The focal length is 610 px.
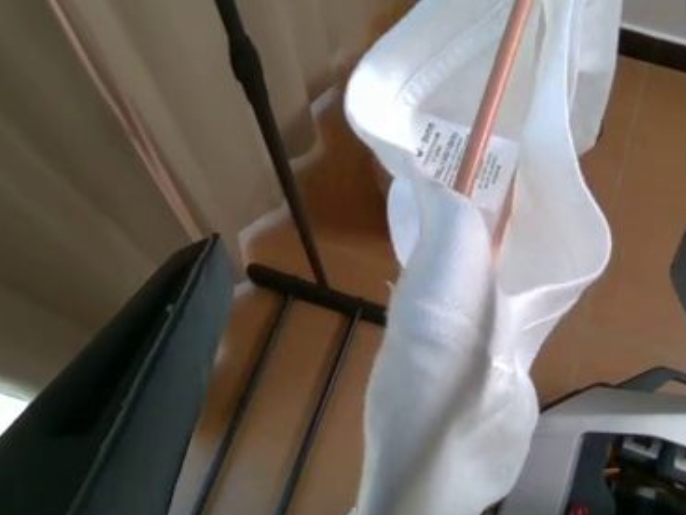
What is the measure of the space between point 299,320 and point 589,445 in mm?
695

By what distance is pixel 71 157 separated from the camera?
0.84 meters

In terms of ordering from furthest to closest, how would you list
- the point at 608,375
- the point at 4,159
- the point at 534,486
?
1. the point at 608,375
2. the point at 534,486
3. the point at 4,159

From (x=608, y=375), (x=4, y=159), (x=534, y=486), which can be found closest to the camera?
(x=4, y=159)

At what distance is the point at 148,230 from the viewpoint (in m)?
1.08

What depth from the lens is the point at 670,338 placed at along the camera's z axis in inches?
51.95

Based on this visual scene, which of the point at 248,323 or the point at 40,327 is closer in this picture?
the point at 40,327

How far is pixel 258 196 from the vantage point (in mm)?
1422

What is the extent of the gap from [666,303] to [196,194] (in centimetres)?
105.9

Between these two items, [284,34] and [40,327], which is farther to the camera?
[284,34]

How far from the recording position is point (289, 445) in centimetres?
131.2

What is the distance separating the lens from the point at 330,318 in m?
1.42

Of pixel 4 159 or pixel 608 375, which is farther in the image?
pixel 608 375

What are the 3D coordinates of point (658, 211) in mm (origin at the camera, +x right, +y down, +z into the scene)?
(787, -116, 1452)

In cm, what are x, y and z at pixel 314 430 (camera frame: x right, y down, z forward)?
(-6.2, 37.1, 131.3)

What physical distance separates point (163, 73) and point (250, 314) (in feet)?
2.08

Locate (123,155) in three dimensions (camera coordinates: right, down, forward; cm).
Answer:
(-31.0, -14.4, 90.6)

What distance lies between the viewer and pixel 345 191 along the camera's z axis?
1.56 m

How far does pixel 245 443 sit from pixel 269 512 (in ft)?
0.50

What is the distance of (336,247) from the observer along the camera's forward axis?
150.0 centimetres

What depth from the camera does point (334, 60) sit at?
1668 mm

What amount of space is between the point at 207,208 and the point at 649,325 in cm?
100.4

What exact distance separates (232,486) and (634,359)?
0.93 metres
